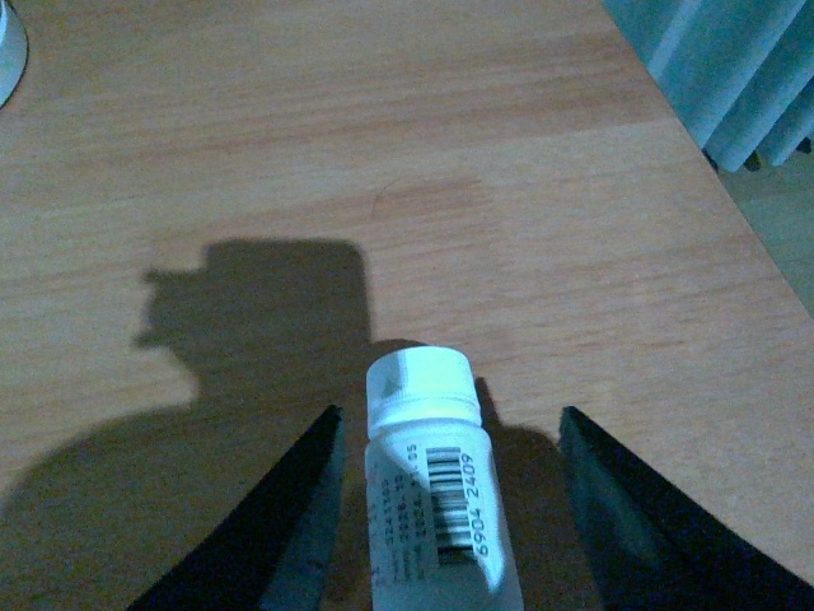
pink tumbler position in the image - No pink tumbler visible.
